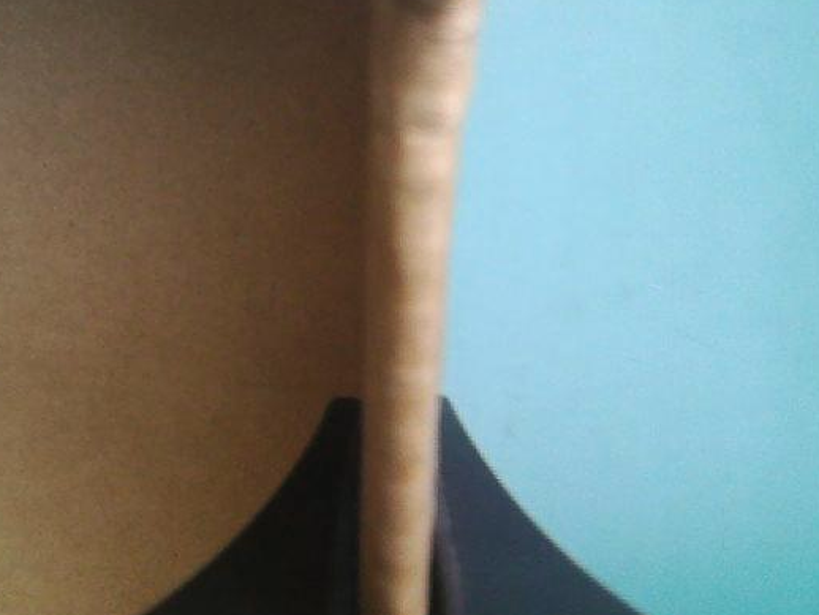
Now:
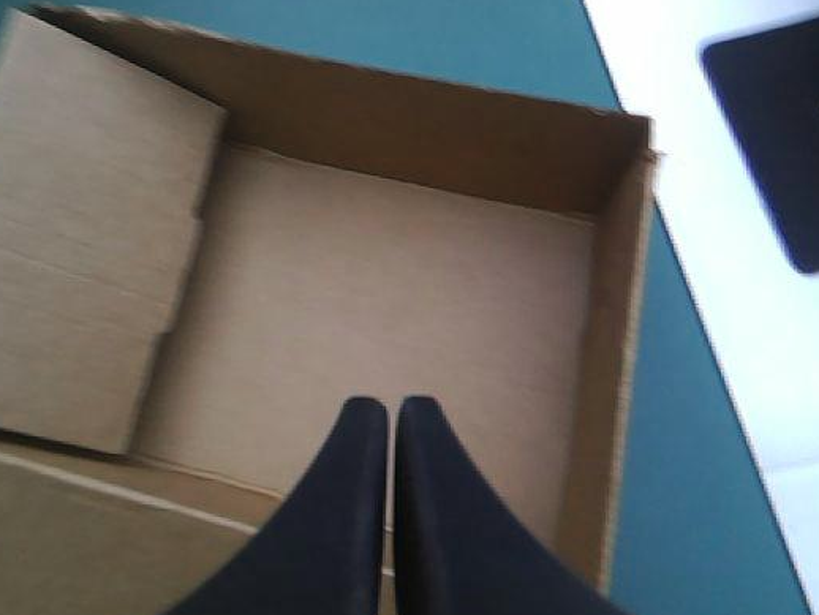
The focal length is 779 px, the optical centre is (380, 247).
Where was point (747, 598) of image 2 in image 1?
out of view
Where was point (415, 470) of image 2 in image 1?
on the gripper
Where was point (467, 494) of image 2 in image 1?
on the gripper
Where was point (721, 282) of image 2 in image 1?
out of view
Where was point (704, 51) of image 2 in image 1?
out of view
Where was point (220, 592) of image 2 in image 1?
on the gripper
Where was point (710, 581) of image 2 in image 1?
out of view
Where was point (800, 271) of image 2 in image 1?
out of view
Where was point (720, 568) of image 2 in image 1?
out of view
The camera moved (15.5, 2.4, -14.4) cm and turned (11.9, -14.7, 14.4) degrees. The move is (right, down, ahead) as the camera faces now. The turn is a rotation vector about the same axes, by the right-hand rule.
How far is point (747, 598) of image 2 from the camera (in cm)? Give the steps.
In image 1: out of view, so can't triangulate
Estimated depth ≈ 35.6 cm
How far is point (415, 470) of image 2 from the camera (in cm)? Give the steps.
In image 1: it moves with the camera, so can't triangulate
Estimated depth ≈ 9.5 cm
